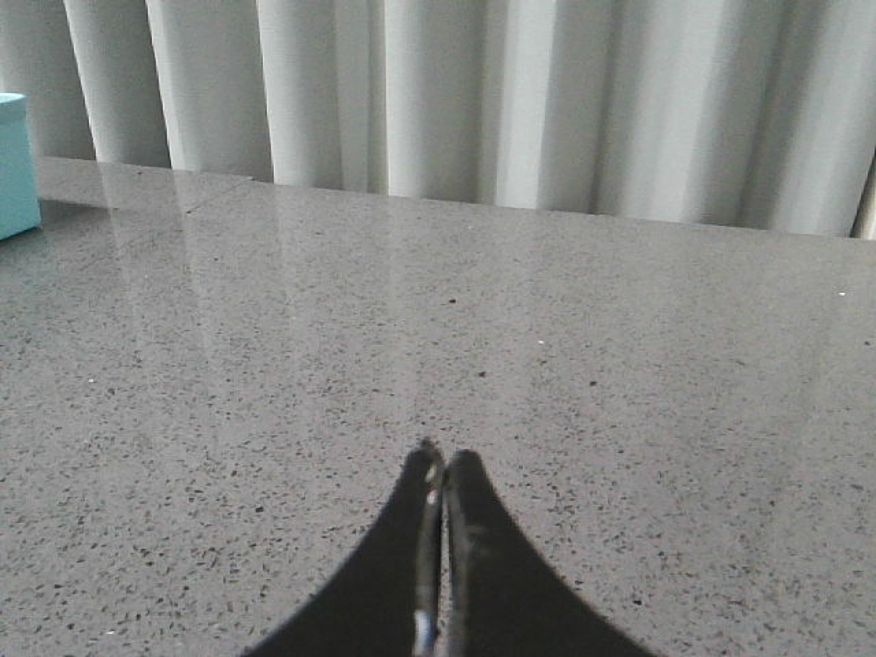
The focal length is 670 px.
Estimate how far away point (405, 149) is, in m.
0.633
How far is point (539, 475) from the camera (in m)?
0.296
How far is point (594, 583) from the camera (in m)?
0.245
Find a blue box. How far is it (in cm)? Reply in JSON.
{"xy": [17, 164], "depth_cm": 52.6}
